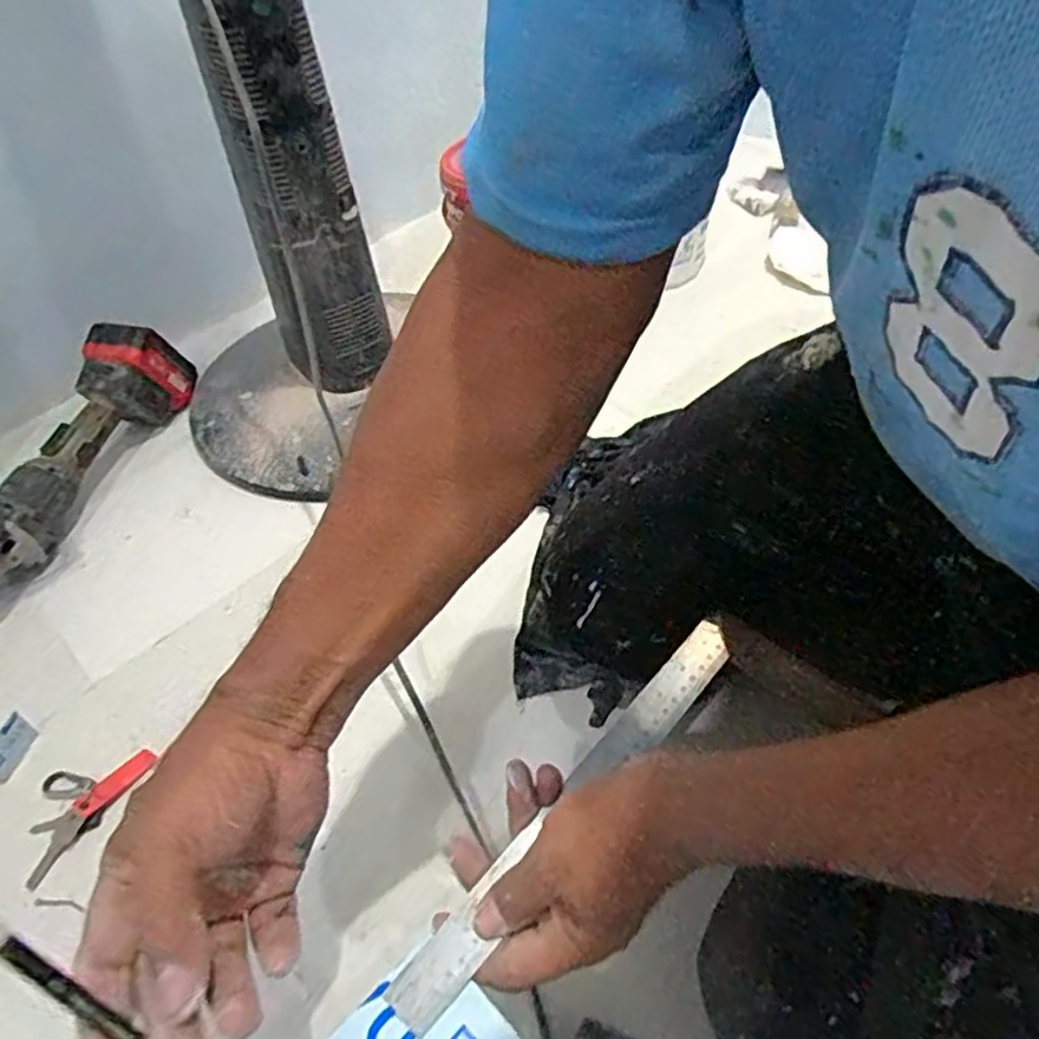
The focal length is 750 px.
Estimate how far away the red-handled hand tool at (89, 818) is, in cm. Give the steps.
Edge pixels: (156, 753), (25, 888)
Physical size across the view ~ 14.6 cm
Size in pixels = sqrt((156 - 25)**2 + (888 - 753)**2) = 188 px
Distance = focal length * physical size / size in pixels = 750 * 14.6 / 188 = 58.2 cm
